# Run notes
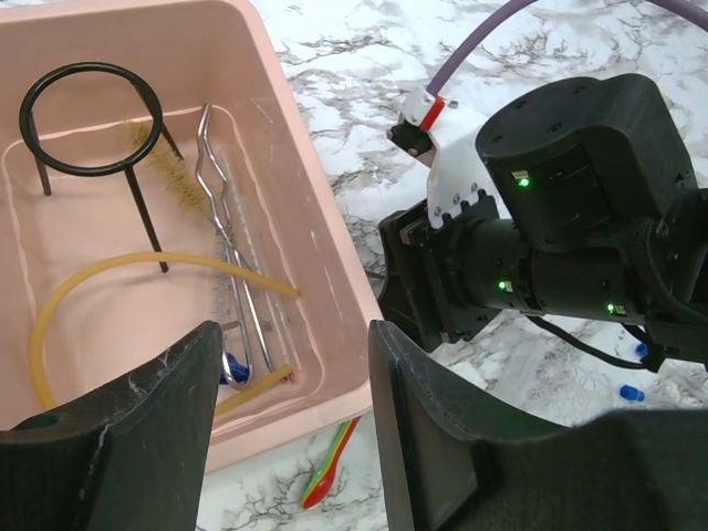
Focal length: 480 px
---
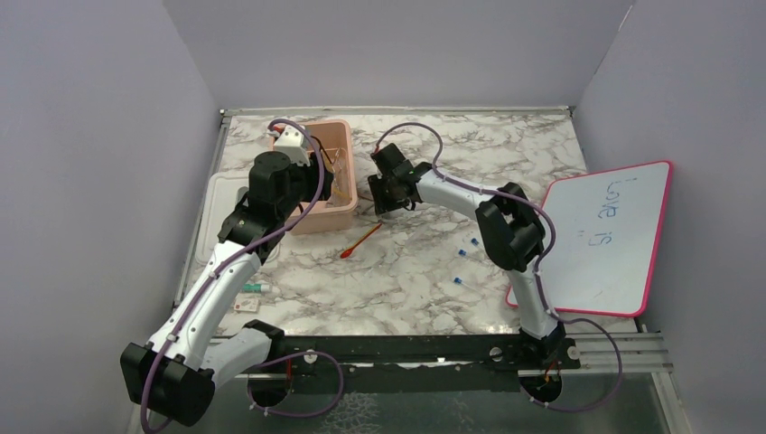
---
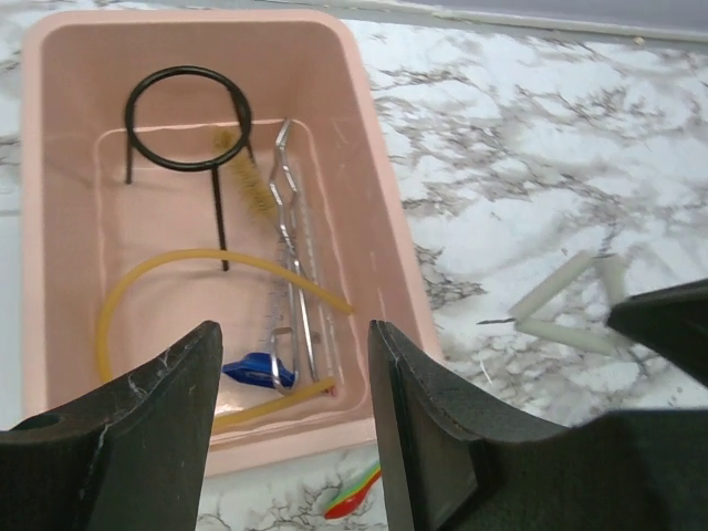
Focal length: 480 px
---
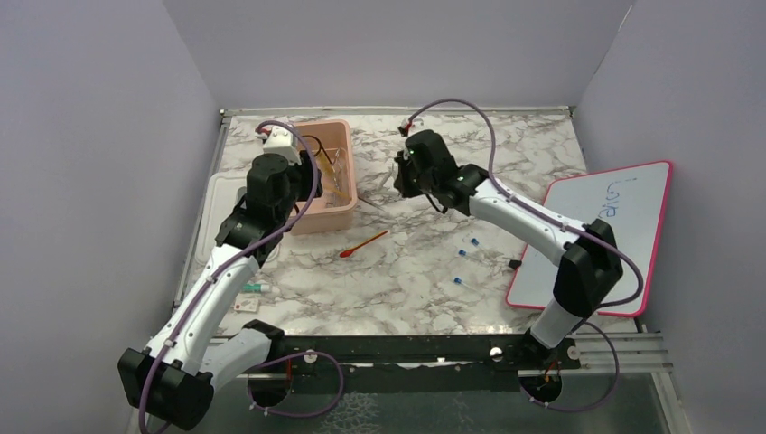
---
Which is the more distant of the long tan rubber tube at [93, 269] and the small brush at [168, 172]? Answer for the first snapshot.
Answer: small brush
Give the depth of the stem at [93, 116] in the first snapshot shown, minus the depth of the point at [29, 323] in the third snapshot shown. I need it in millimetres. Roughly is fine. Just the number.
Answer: 135
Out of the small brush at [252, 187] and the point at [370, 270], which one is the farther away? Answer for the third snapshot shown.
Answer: small brush at [252, 187]
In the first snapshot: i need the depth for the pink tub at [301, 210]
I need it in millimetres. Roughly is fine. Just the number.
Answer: 313
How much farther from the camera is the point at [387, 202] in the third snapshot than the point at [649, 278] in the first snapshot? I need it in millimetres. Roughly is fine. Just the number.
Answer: 89
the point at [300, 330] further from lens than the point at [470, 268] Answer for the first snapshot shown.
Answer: yes
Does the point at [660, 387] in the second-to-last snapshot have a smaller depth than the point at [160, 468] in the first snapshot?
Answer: no
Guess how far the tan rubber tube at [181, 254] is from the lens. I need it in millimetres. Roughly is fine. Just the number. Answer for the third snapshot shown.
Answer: 349
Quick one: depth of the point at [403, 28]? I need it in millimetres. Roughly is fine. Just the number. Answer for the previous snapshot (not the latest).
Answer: 560
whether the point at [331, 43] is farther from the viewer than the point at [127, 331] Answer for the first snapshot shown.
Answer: yes
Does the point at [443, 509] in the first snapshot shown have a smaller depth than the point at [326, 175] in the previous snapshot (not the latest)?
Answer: yes
